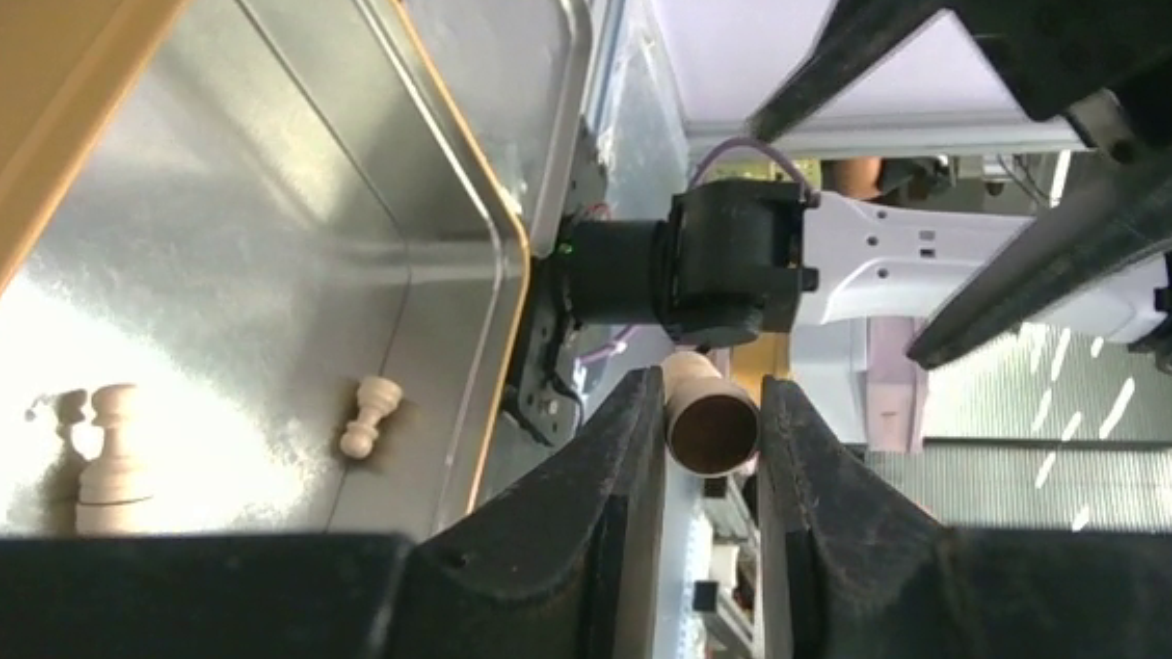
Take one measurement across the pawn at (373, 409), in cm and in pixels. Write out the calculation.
Actual span ≈ 2.9 cm
Endpoints: (357, 457), (384, 379)
Apparent span = sqrt((384 - 357)^2 + (457 - 379)^2) = 83 px
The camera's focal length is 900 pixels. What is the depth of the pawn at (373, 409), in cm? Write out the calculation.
Depth = focal length * actual span / apparent span = 900 * 2.9 / 83 = 31.4 cm
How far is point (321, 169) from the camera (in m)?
0.31
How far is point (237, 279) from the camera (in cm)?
27.3
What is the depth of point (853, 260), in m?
0.48
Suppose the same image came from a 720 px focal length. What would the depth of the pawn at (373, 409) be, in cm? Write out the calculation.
Depth = focal length * actual span / apparent span = 720 * 2.9 / 83 = 25.2 cm
